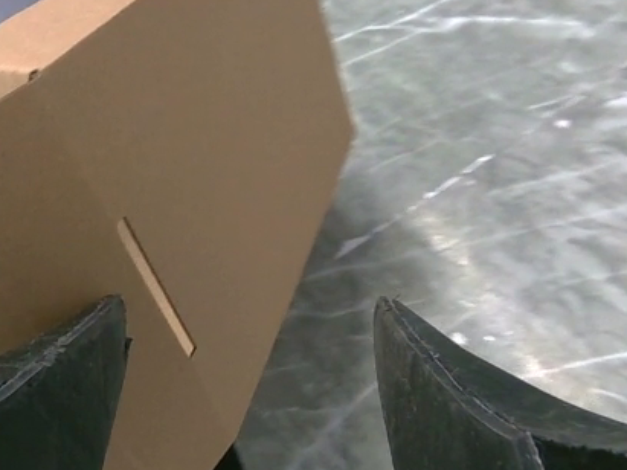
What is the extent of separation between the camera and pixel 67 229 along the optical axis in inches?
5.44

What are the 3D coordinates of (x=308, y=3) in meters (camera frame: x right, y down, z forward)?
(-0.002, -0.106, 0.277)

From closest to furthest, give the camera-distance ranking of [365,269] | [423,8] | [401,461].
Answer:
[401,461], [365,269], [423,8]

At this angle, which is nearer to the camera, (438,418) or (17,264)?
(438,418)

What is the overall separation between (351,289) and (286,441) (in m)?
0.09

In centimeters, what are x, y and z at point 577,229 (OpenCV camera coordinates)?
(13.6, -0.3, 32.1)

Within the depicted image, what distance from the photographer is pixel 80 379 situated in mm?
110

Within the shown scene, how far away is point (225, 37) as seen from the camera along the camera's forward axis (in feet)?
0.66

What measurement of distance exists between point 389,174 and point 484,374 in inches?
11.60

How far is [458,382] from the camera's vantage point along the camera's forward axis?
92 mm

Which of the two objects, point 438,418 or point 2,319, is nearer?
point 438,418

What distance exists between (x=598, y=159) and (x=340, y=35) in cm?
22.1

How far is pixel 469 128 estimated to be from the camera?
14.93 inches

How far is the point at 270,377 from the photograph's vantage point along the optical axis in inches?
13.50

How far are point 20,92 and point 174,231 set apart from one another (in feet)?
0.20

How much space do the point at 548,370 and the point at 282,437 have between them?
138mm

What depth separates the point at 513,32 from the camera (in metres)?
0.41

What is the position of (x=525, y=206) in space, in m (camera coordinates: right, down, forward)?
(0.116, -0.015, 0.338)

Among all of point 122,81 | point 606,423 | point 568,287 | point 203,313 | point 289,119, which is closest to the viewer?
point 606,423

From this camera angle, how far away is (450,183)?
1.194 ft

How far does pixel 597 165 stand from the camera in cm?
33.5

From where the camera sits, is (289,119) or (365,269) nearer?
(289,119)

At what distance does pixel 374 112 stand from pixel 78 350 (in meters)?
0.34
